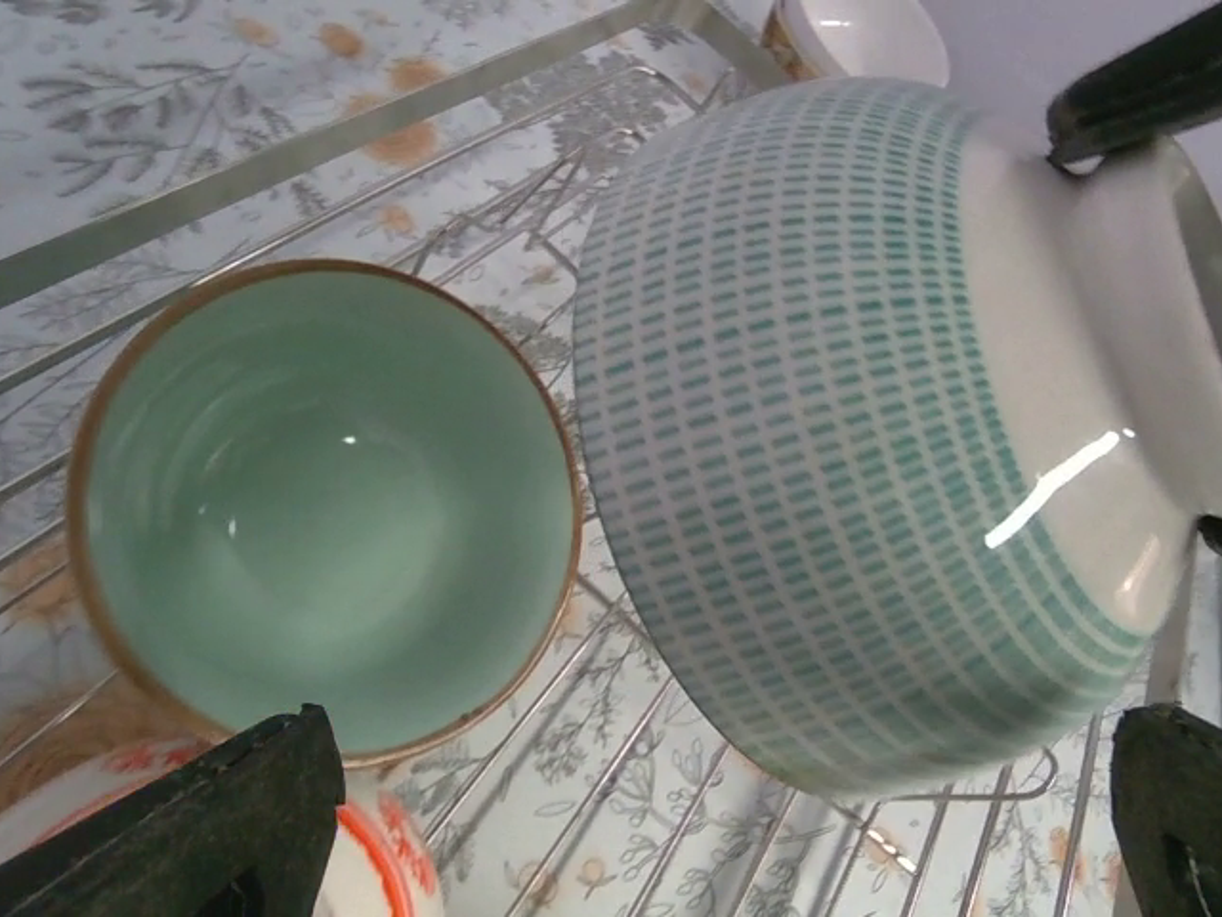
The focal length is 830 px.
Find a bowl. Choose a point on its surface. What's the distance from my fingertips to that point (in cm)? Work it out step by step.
Where the fingertips would meet: at (720, 755), depth ≈ 9.5 cm
Bowl: at (327, 507), depth ≈ 22.6 cm
Forward = object depth - fingertip depth = 22.6 - 9.5 = 13.1 cm
Right of the fingertips ≈ -10.5 cm
Down from the fingertips ≈ -2.0 cm
Straight-line distance = sqrt(forward^2 + right^2 + down^2) = sqrt(13.1^2 + (-10.5)^2 + (-2.0)^2) = 16.9 cm
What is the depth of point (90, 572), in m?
0.16
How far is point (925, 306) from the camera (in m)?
0.09
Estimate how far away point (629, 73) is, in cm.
48.2
